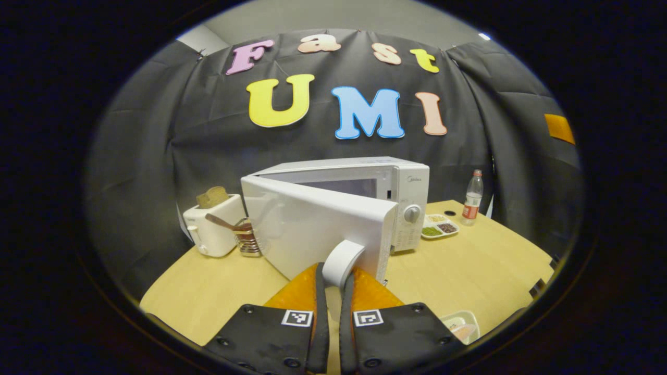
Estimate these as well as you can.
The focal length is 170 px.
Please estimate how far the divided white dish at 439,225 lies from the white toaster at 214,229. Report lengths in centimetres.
77.2
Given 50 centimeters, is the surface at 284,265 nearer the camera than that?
Yes
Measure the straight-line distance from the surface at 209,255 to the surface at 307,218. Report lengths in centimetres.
52.4
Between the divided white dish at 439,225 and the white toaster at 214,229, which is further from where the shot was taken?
divided white dish
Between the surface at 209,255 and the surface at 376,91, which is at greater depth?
surface at 376,91
